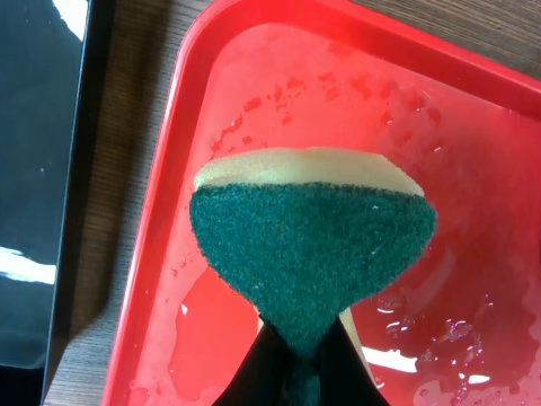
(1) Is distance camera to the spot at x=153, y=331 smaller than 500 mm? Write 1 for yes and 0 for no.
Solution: 1
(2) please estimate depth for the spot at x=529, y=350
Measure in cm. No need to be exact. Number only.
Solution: 24
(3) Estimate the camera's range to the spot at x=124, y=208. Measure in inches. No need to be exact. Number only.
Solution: 8
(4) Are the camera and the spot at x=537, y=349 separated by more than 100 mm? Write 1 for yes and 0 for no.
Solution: 1
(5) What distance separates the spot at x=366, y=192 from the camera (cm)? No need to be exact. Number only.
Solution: 7
